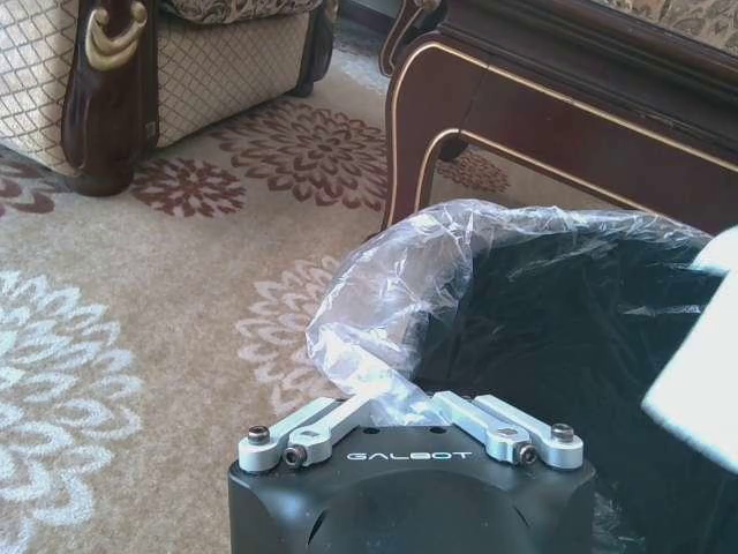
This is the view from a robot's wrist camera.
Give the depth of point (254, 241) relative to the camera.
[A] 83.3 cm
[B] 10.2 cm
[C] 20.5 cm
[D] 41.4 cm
[A]
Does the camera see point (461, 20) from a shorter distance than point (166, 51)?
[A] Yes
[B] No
[A]
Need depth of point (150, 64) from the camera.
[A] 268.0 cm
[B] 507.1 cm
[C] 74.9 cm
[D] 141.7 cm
[C]
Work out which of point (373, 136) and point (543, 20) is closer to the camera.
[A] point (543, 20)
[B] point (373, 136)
[A]
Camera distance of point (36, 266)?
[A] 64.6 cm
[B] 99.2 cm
[A]
